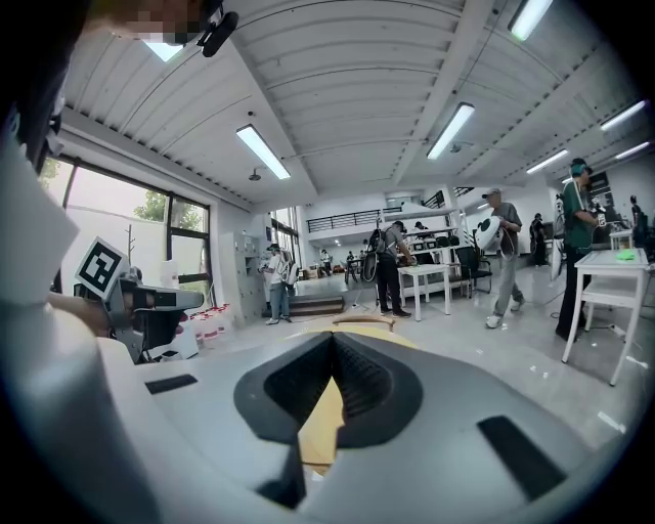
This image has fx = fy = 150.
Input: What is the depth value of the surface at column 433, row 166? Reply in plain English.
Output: Around 9.4 ft.
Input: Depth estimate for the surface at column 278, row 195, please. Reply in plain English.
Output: Estimated at 12.6 ft.
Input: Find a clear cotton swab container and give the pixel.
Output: I can't tell, because I don't see any clear cotton swab container.
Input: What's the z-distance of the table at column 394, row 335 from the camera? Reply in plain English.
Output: The table at column 394, row 335 sits about 1.9 ft away.
